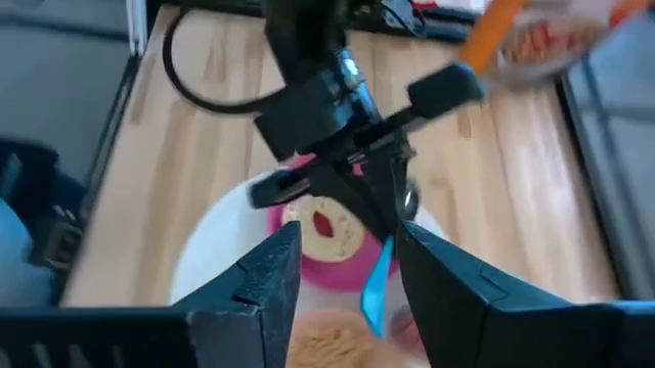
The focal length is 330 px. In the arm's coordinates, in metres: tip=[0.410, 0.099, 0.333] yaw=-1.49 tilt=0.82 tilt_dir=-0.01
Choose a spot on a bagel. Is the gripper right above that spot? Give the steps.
Bagel: at (325, 230)
Going straight down, the gripper lands at: (311, 315)
Error right in the image ≈ 0.019 m
Error up in the image ≈ 0.106 m
Image right, in the arm's axes = (cos(yaw), sin(yaw)) = (cos(-1.49), sin(-1.49)) = (0.081, -0.997)
Image up, in the arm's axes = (-sin(yaw), cos(yaw)) = (0.997, 0.081)
Move = error right × image right + error up × image up = 0.019 × (0.081, -0.997) + 0.106 × (0.997, 0.081) = (0.107, -0.010) m
Target = tip + move = (0.410, 0.099) + (0.107, -0.010) = (0.517, 0.089) m
Distance to move = √(0.107² + (-0.010)²) = 0.107 m
Lined up (within 0.02 m)? 0.107 ≥ 0.02, so no
